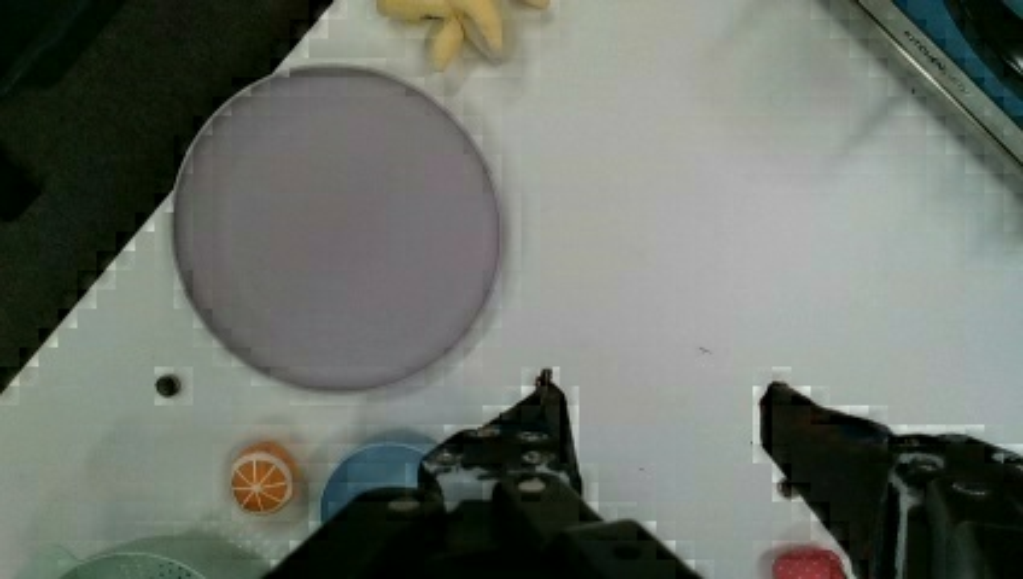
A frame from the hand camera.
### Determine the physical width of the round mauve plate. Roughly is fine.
Roughly 221 mm.

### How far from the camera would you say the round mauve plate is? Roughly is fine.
Roughly 519 mm.

